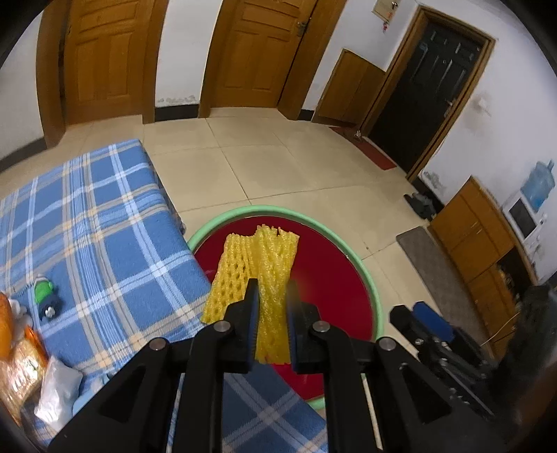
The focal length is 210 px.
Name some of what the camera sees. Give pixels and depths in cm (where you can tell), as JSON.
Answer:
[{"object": "red bucket", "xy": [373, 296], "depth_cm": 23.9}, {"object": "orange snack bag", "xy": [20, 362]}, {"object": "blue checked tablecloth", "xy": [104, 244], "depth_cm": 15.9}, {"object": "green toy car", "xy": [45, 300]}, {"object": "clear wrapper", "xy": [57, 390]}, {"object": "yellow foam net sleeve", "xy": [259, 269]}]

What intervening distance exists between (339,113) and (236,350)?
2515mm

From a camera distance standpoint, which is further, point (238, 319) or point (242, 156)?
point (242, 156)

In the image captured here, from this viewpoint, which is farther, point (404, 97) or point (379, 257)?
point (404, 97)

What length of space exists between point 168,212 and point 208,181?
0.907m

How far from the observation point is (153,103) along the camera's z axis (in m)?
1.165

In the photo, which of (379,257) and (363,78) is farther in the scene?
(363,78)

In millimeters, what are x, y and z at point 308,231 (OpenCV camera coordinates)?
(45, 2, 296)

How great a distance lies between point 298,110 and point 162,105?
125.6 centimetres

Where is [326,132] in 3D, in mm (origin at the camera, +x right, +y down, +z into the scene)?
(506, -983, 1950)

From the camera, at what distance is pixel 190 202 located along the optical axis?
937 mm

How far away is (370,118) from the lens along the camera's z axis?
2119mm

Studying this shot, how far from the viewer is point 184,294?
160 millimetres

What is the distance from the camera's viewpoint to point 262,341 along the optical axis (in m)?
0.104

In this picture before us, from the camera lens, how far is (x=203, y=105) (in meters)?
1.406

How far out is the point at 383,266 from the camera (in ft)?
3.368

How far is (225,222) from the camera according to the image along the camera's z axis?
0.248 metres

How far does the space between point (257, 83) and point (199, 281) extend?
2.058 metres
